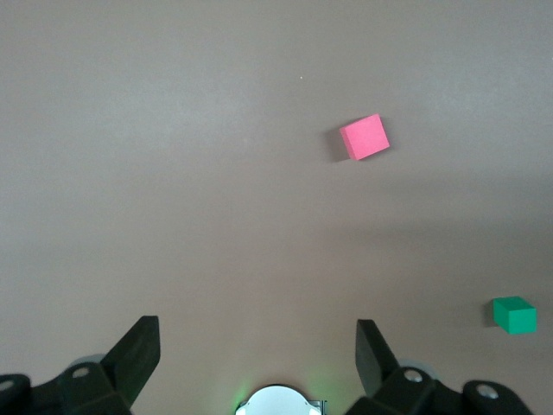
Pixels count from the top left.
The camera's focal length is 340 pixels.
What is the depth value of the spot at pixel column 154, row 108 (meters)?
That's 0.620 meters.
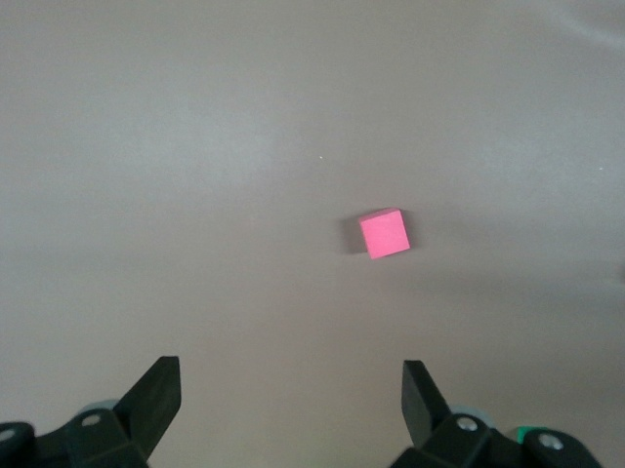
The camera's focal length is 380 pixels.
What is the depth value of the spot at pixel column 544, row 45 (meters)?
That's 0.559 meters.
